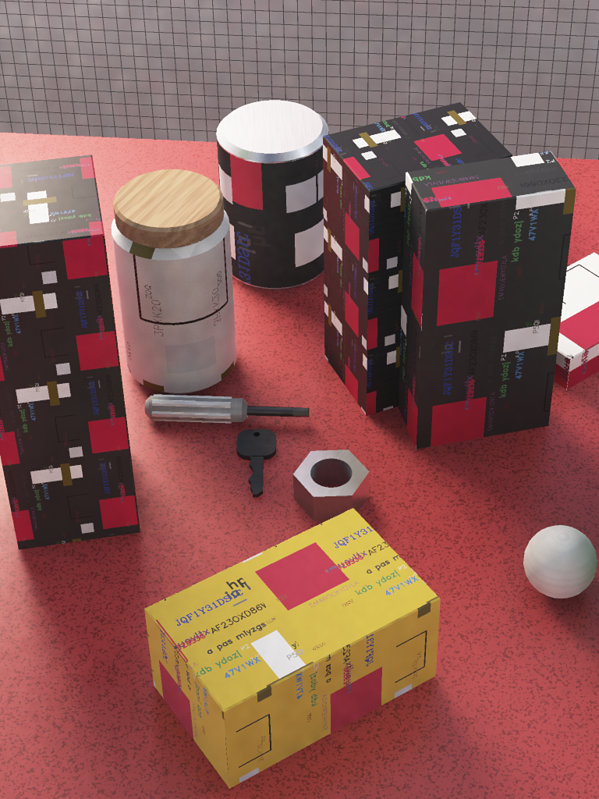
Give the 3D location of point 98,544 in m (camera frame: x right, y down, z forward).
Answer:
(-0.115, 0.083, 0.907)

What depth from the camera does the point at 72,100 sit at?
145.6cm

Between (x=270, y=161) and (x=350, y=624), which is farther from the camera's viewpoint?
(x=270, y=161)

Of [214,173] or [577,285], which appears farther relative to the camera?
[214,173]

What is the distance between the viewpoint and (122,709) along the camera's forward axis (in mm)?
818

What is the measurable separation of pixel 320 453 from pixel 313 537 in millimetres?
116

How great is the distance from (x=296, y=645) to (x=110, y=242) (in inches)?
17.77

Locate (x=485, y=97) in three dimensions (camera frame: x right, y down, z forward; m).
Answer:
(0.166, -0.269, 1.406)

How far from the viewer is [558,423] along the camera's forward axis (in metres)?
0.98

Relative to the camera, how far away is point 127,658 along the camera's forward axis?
2.766 feet

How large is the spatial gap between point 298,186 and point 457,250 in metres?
0.19

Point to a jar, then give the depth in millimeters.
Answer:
(175,280), 938 millimeters

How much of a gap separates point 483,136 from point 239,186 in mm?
189

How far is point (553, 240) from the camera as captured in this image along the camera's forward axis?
88.0 centimetres

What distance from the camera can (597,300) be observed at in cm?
102.7

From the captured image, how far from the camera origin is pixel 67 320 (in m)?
0.80

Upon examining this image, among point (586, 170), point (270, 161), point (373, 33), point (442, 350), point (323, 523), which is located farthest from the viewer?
point (373, 33)

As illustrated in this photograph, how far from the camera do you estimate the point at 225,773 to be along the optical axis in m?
0.78

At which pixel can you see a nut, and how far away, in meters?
[328,473], 0.935 meters
